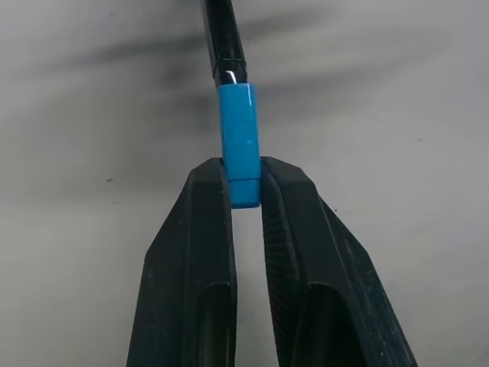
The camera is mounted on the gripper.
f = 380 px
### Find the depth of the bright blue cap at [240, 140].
10.0 cm

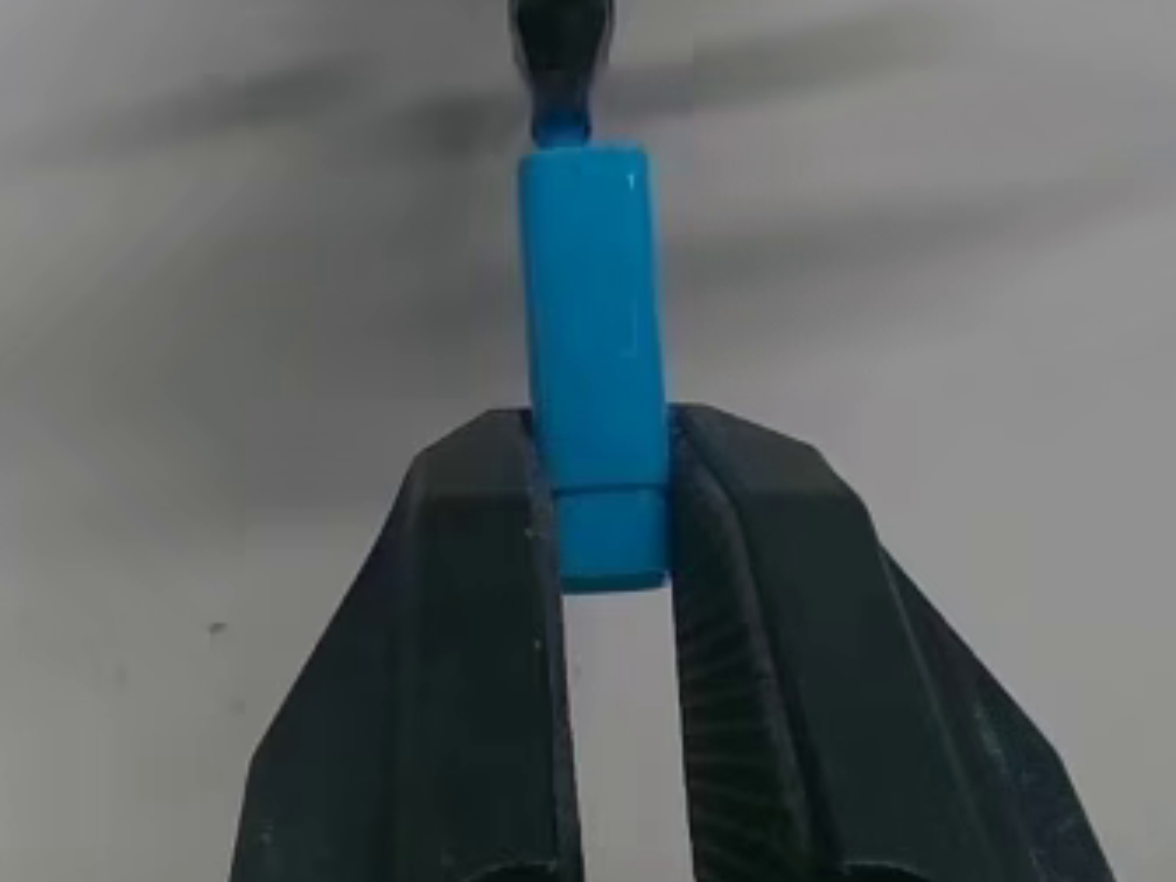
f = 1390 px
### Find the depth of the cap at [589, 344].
10.1 cm

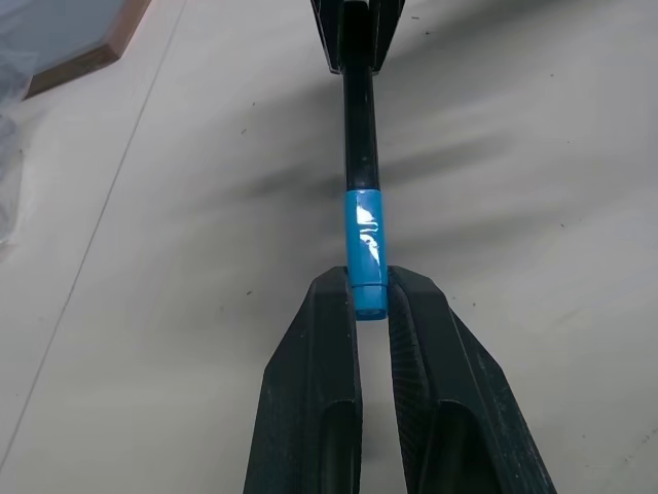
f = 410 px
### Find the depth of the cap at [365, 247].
10.1 cm

